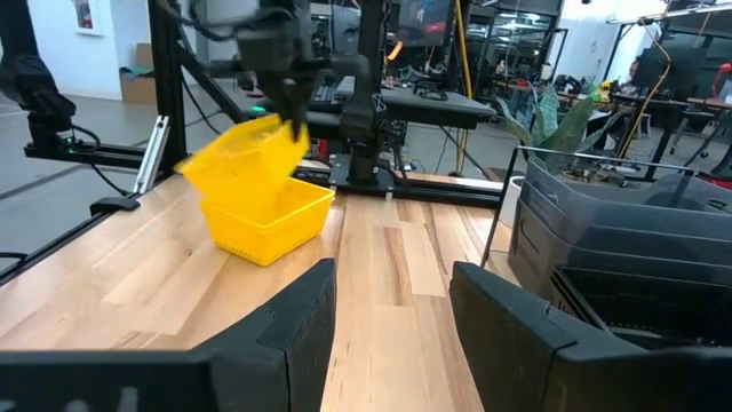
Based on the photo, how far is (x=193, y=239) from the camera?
1.619ft

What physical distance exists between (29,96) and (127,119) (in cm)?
335.4

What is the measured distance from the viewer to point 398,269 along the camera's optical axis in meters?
0.484

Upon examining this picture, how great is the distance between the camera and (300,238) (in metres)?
0.496

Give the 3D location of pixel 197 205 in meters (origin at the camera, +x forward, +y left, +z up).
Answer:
(0.588, 0.267, 0.002)

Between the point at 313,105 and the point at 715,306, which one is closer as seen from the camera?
the point at 715,306

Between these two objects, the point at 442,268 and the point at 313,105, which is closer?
the point at 442,268

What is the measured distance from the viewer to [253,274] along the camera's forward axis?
440mm

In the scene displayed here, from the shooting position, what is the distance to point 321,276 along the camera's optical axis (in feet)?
0.300

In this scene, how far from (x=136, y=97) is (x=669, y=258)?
4.787 m

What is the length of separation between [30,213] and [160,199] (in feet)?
6.996

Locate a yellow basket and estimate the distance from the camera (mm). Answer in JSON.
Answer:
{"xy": [235, 160], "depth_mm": 412}

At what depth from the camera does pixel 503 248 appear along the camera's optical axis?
49.9cm

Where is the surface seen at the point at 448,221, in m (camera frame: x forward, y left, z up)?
(0.644, -0.146, -0.025)

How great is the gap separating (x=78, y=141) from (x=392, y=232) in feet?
2.122

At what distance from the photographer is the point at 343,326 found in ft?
1.235

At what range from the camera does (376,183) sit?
28.03 inches

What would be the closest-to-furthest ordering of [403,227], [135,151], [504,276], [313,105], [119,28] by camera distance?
[504,276]
[403,227]
[135,151]
[313,105]
[119,28]
